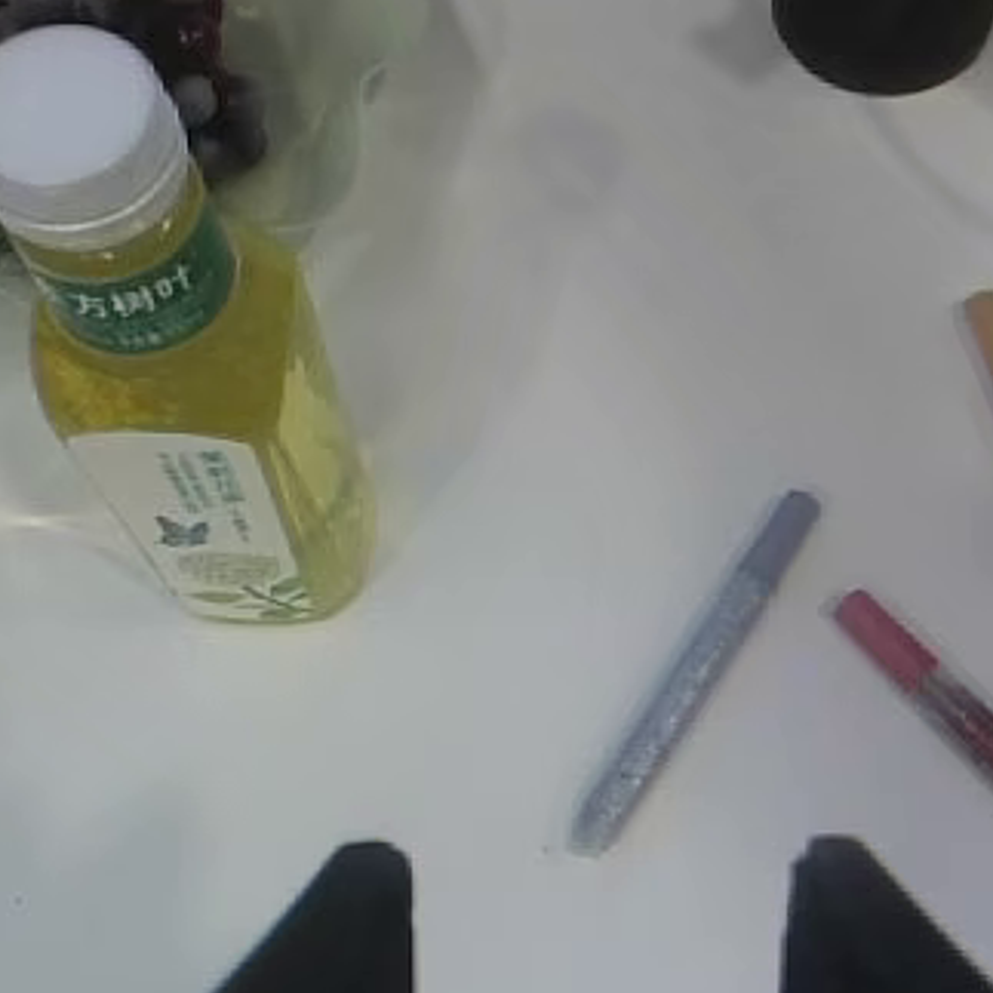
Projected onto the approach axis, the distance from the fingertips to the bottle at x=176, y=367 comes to 0.23 meters.
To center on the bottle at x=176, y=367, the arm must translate left.
